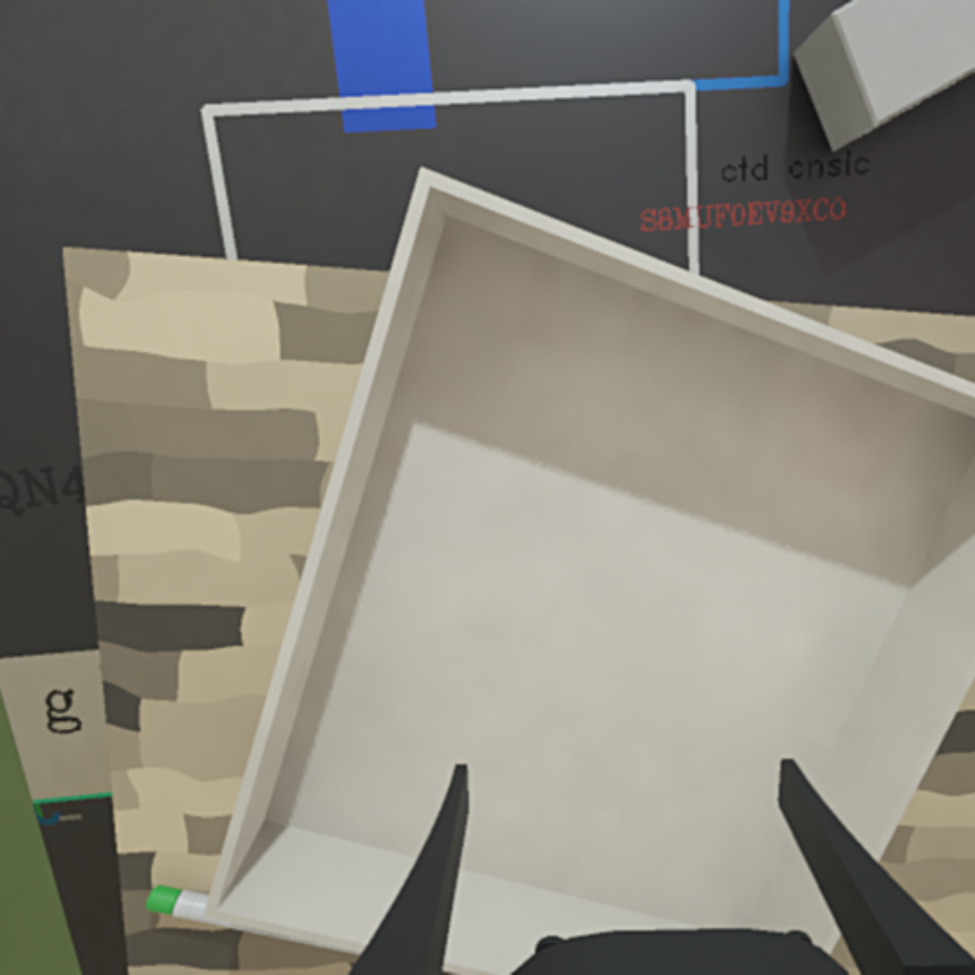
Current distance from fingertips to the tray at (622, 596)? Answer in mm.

110 millimetres.

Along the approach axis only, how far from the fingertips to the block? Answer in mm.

84 millimetres.

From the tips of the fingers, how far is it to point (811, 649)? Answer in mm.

147 millimetres.

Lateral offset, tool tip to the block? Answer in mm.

93 millimetres right.

